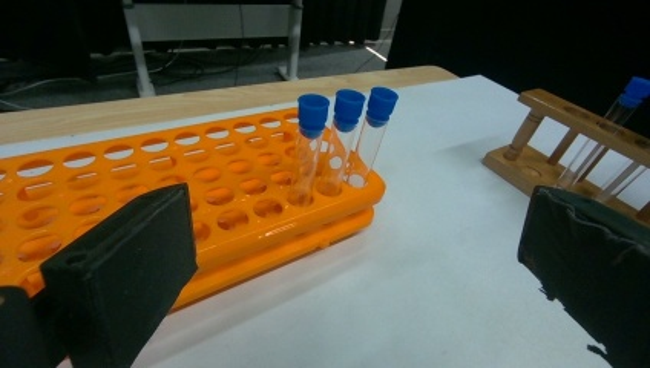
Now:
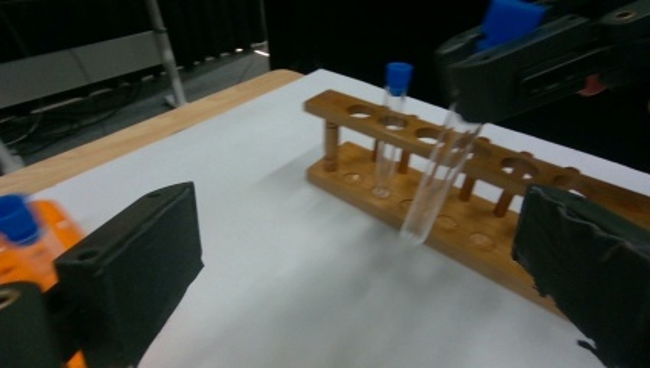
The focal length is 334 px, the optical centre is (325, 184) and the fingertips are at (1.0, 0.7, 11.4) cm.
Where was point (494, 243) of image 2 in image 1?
out of view
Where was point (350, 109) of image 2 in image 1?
[566, 108]
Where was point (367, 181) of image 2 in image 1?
[544, 179]
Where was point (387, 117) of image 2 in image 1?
[604, 124]
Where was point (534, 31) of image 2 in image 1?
out of view
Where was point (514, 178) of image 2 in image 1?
out of view
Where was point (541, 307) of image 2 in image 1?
out of view
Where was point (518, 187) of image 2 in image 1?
out of view
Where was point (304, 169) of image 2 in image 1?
[486, 151]
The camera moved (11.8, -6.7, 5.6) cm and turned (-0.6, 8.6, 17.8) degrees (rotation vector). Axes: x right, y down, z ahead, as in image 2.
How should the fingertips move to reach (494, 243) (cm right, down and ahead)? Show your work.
Match in image 1: out of view, so can't triangulate
Depth by eye ≈ 25.1 cm
Right of the camera = (x - centre x) × depth / focal length = (494 - 325) × 25.1 / 334 = 12.7 cm
Down from the camera = (y - centre y) × depth / focal length = (243 - 184) × 25.1 / 334 = 4.4 cm
Offset = (right, down, depth) - fingertips = (12.7, 4.4, 25.1) - (1.0, 0.7, 11.4) = (11.7, 3.7, 13.7) cm
Is that point where the fingertips would close? no
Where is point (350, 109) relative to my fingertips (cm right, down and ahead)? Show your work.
Match in image 1: (566, 108)
Lens distortion: small
With the camera's turn undone = (566, 108) rotated by (0.6, -8.6, -17.8) degrees = (467, 54)
Disparity in x = 467 - 350 = 117 px
Pixels from centre = 467 - 325 = 142 px
Depth = (focal length × move right - pixels from centre × move ahead) / disparity = (334 × 11.8 - 142 × 5.6) / 117 = (3941.2 - 795.2) / 117 = 3146 / 117 = 26.9 cm
Right of the camera = (x - centre x) × depth / focal length = (350 - 325) × 26.9 / 334 = 2.0 cm
Down from the camera = (y - centre y) × depth / focal length = (109 - 184) × 26.9 / 334 = -6.0 cm
Offset = (right, down, depth) - fingertips = (2.0, -6.0, 26.9) - (1.0, 0.7, 11.4) = (1.0, -6.7, 15.5) cm
Is that point where the fingertips would close? no
